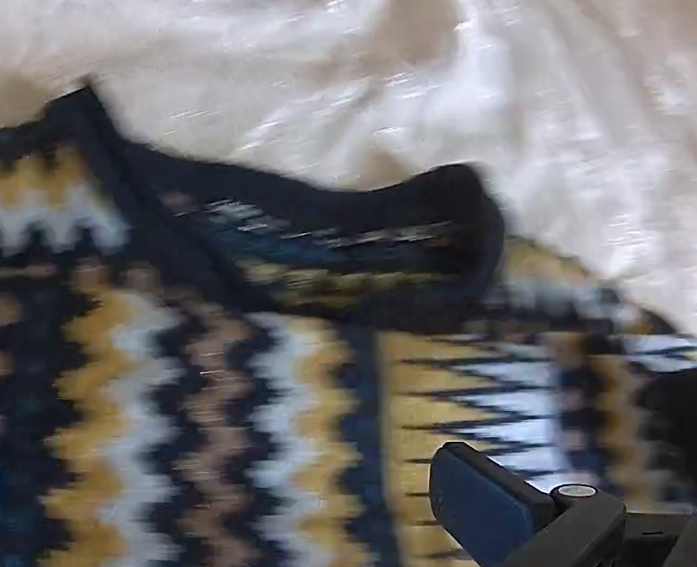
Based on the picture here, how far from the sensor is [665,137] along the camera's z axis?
52.9 centimetres

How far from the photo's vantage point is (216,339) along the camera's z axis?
211 millimetres

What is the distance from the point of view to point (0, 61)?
23.8 cm

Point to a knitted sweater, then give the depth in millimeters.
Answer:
(185,375), 200 millimeters

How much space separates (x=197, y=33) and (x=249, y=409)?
0.191m

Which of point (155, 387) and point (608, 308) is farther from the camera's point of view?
point (608, 308)

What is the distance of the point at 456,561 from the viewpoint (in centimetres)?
21.4

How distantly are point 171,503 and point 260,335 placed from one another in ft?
0.212

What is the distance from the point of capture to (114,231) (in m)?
0.217

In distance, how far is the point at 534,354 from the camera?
0.286m

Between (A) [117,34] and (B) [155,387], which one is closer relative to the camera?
(B) [155,387]

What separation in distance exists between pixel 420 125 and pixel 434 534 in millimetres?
206

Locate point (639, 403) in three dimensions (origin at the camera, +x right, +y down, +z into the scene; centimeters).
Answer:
(13.8, 5.4, 29.9)

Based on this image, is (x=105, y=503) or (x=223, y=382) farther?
(x=223, y=382)

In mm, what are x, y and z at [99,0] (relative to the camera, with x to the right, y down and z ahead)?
(-111, -133, 287)

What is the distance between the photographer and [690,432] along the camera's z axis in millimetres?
282

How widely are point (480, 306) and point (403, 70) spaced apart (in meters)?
0.147

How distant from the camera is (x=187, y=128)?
0.268 m
